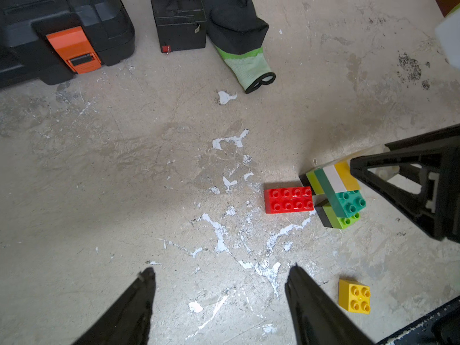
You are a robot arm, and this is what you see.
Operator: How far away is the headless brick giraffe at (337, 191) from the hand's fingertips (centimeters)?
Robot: The fingertips are 18.1 cm from the headless brick giraffe at (337, 191).
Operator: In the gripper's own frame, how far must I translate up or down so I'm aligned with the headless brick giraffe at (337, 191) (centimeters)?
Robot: In the gripper frame, the vertical correction needed to align with the headless brick giraffe at (337, 191) is 3.2 cm down.
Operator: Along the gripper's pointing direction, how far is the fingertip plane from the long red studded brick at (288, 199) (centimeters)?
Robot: 15.7 cm or so.
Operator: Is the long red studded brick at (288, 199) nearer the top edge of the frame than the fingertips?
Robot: Yes.
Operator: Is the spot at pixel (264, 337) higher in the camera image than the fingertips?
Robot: No.
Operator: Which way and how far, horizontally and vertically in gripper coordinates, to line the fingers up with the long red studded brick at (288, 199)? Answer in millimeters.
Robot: To center the long red studded brick at (288, 199) on the tool axis, the gripper moves 86 mm right and 66 mm down.
